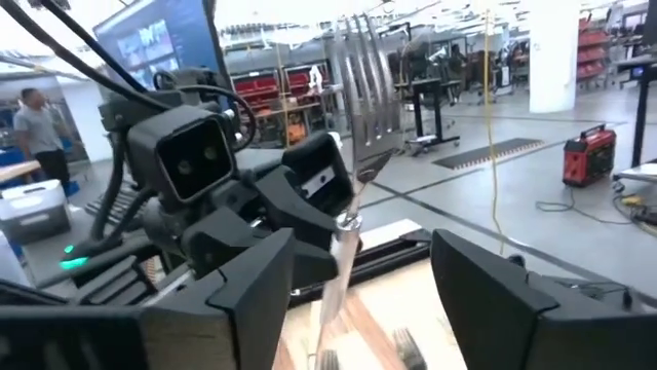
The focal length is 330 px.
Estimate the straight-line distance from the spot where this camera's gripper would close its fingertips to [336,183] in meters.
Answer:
0.15

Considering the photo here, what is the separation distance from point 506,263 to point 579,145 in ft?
10.67

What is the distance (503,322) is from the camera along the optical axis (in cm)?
6.9

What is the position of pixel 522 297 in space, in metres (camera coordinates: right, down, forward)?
(0.036, 0.021, 0.063)

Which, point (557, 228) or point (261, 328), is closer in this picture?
point (261, 328)

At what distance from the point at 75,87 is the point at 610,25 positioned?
795.0 cm

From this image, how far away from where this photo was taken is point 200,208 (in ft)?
0.69

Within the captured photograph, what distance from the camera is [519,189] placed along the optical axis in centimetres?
294.3

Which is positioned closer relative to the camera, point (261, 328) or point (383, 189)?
point (261, 328)

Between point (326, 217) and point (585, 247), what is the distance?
239.5 cm

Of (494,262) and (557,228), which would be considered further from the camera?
(557,228)

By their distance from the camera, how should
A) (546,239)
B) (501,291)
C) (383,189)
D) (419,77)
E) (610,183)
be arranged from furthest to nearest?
1. (419,77)
2. (383,189)
3. (610,183)
4. (546,239)
5. (501,291)

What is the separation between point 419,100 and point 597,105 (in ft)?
9.48

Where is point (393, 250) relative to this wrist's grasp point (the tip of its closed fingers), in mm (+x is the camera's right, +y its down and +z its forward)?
(113, 111, 571)

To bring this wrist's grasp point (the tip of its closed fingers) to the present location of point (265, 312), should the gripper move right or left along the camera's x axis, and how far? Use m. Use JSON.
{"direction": "left", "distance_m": 0.026}

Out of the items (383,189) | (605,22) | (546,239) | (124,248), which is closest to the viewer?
(124,248)

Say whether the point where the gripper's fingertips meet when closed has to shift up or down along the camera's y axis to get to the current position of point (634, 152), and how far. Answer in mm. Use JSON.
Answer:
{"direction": "up", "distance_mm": 294}

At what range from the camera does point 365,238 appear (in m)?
0.75

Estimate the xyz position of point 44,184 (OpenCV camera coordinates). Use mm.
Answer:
(-890, -7, 1016)

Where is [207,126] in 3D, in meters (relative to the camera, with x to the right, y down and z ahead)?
(-0.075, -0.036, 0.199)

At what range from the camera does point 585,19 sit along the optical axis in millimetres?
5200

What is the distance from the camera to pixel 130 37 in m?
1.07

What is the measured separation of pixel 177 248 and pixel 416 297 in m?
0.42

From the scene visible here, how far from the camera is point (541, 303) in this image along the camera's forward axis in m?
0.06

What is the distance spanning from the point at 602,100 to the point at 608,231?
14.259 ft

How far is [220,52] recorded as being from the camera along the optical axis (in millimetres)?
864

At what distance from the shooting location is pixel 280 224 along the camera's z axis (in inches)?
7.79
